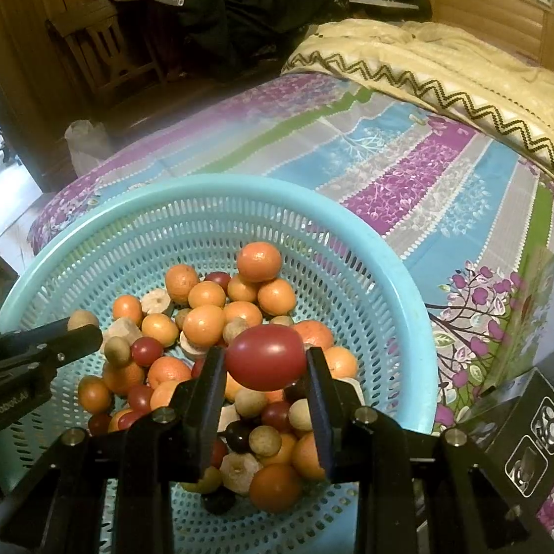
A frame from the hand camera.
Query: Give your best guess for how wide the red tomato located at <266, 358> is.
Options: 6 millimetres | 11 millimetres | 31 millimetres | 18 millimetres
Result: 31 millimetres
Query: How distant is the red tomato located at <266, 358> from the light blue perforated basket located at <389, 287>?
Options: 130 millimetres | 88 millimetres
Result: 130 millimetres
